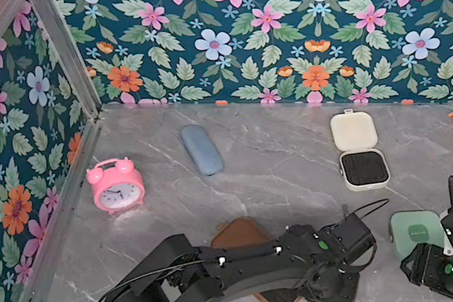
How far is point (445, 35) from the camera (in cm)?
110.5
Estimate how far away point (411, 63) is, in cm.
116.9
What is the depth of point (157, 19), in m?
1.06
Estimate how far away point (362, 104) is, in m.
1.26
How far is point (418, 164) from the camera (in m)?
1.11
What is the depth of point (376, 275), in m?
0.94
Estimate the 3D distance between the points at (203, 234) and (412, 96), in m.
0.66
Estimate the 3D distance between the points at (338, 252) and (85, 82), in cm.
82.5
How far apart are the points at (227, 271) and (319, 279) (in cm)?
18.4
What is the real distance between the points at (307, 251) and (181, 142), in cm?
60.8
